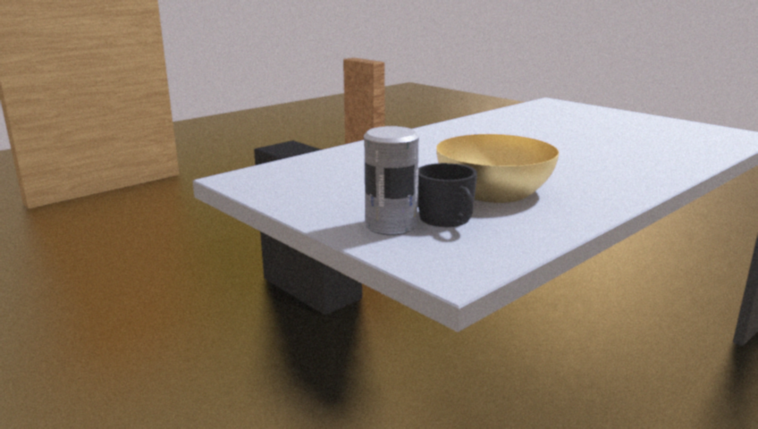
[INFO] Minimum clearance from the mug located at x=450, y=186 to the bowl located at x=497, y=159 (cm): 0.9cm
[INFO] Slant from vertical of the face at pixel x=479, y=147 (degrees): 17 deg
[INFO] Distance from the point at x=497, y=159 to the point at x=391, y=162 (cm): 30.0cm
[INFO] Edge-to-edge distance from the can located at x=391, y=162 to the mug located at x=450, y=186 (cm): 0.5cm
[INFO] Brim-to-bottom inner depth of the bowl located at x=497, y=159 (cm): 6.1cm
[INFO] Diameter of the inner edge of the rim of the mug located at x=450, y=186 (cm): 6.9cm
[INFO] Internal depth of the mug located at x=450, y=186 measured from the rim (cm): 5.5cm
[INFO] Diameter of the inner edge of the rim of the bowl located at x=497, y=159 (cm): 17.0cm
